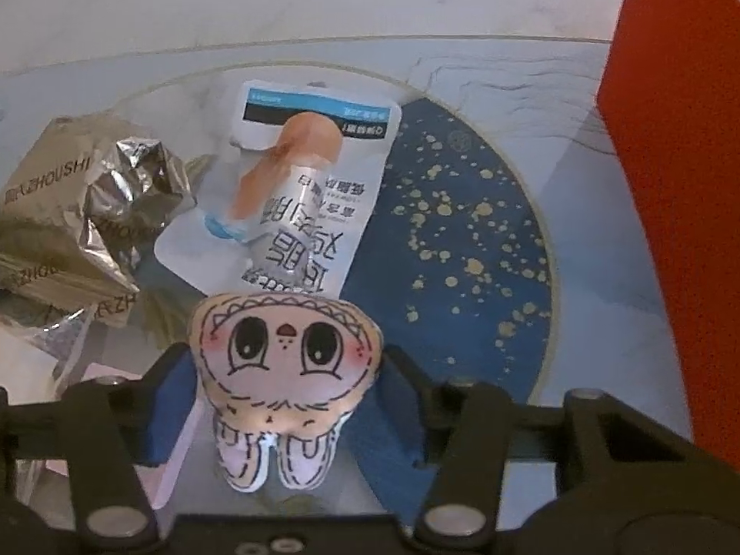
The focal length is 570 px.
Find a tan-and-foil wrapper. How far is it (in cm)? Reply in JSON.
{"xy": [98, 188], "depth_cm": 19.4}
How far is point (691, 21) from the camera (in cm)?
15.7
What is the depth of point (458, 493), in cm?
6.2
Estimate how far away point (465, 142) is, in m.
0.249
